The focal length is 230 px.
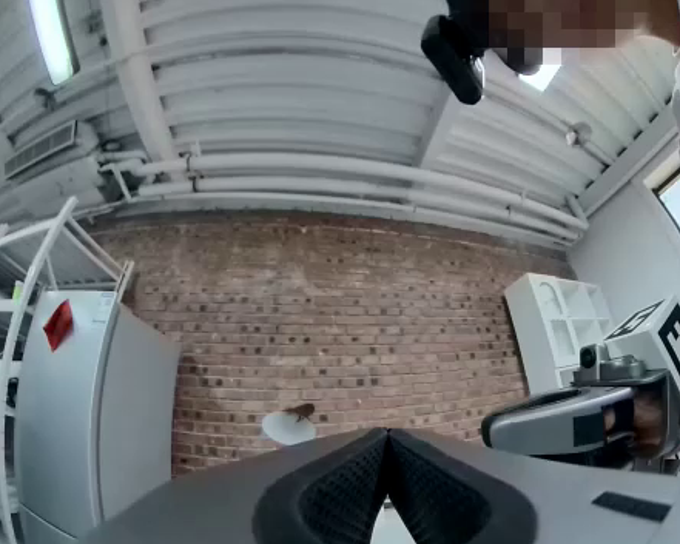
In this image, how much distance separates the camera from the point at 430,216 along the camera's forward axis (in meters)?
1.802

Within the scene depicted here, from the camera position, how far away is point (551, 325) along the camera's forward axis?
40.99 inches

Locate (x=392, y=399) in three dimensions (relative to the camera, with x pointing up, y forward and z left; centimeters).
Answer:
(-67.2, 107.9, -26.3)

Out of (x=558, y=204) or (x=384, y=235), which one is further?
(x=558, y=204)

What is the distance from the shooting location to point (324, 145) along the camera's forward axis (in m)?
1.701

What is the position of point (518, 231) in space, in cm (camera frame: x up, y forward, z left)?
(44.4, 180.9, -163.9)

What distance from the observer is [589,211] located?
5.213ft

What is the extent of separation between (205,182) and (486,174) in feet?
7.083

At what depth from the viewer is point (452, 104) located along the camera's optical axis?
1.204 meters

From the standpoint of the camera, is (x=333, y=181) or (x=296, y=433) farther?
(x=333, y=181)

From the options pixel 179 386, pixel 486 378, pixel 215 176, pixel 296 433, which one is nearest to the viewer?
pixel 296 433

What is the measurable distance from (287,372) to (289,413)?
0.586m

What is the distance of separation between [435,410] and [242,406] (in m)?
1.026

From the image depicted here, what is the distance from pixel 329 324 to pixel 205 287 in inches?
31.11

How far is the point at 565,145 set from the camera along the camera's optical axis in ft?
4.448

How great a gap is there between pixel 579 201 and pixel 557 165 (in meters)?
0.629

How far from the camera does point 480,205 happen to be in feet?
5.290

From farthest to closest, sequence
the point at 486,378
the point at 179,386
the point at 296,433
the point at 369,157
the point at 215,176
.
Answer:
the point at 369,157, the point at 215,176, the point at 486,378, the point at 179,386, the point at 296,433

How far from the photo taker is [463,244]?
176.2 cm

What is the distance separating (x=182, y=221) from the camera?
64.92 inches

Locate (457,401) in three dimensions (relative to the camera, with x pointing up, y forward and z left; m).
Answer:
(-0.731, 1.077, -0.657)

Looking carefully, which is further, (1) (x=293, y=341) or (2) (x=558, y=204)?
(2) (x=558, y=204)

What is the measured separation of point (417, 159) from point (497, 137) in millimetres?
670
